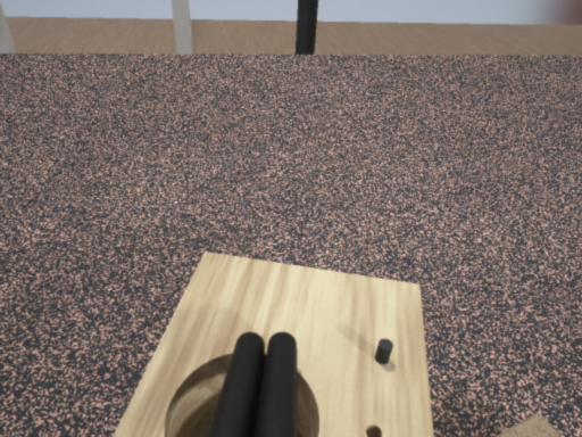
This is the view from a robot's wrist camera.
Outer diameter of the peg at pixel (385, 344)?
0.004 metres

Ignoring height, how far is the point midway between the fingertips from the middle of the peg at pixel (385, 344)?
0.036 metres

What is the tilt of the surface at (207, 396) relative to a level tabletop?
90°

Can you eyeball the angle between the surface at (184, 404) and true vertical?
0°

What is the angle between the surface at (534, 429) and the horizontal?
0°

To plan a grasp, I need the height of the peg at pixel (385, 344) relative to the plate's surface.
0.007 metres

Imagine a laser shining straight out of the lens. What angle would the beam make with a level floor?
37°

